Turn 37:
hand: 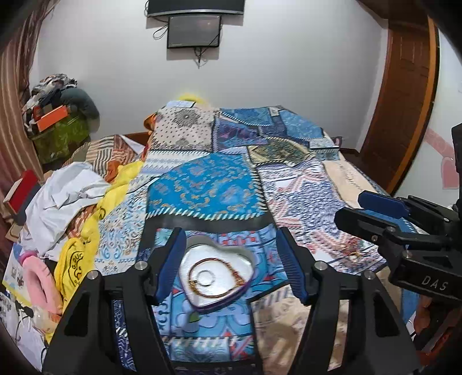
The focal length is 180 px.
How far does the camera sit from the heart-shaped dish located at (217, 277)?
Looking through the camera, the heart-shaped dish located at (217, 277) is about 7.7 in away.

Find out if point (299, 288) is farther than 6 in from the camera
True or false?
false

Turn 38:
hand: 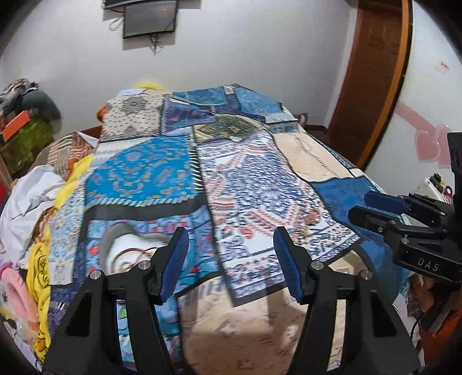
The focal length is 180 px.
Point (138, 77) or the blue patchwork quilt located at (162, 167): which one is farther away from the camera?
Of the pair point (138, 77) and the blue patchwork quilt located at (162, 167), the one farther out is point (138, 77).

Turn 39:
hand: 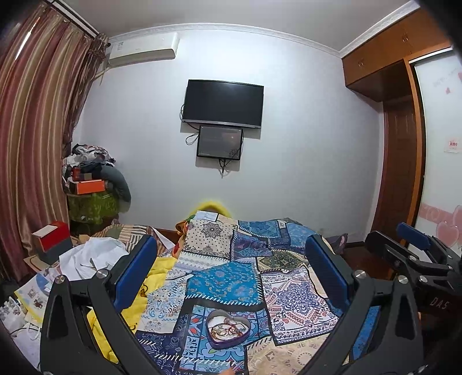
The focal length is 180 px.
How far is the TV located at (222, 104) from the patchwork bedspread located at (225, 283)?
The TV located at (222, 104) and the patchwork bedspread located at (225, 283) sit about 58.4 in from each other.

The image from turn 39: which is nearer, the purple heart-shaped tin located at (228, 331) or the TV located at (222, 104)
In the comparison between the purple heart-shaped tin located at (228, 331) and the TV located at (222, 104), the closer to the camera is the purple heart-shaped tin.

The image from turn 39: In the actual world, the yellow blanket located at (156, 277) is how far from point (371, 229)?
The yellow blanket located at (156, 277) and point (371, 229) are 98.9 in apart.

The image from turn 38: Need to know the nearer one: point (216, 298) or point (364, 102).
Of point (216, 298) and point (364, 102), nearest the camera position is point (216, 298).

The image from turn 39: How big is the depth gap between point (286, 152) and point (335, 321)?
The depth gap between point (335, 321) and the farther point (286, 152) is 56.0 in.

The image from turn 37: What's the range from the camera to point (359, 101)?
Point (359, 101) sits 59.2 in from the camera.

